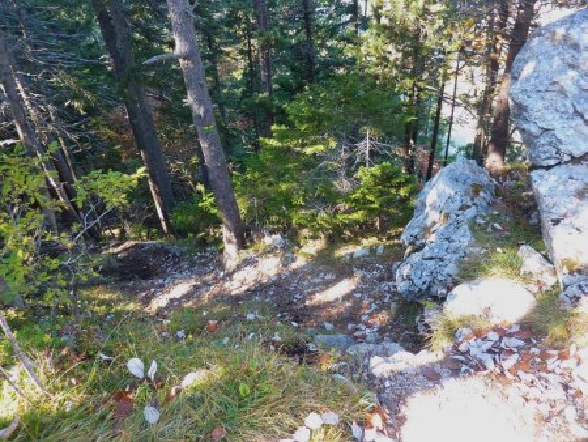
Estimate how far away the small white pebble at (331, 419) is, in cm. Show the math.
Endpoints: (321, 418), (339, 418)
Physical size ≈ 13.3 cm
Size in pixels = 339 − 321 = 18 px
Focal length ≈ 380 px
Distance = focal length × physical size ÷ size in pixels = 380 × 13.3 ÷ 18 = 280.8 cm
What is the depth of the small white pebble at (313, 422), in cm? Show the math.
Endpoints: (304, 422), (323, 422)
Physical size ≈ 13.7 cm
Size in pixels = 323 − 304 = 19 px
Distance = focal length × physical size ÷ size in pixels = 380 × 13.7 ÷ 19 = 274.0 cm
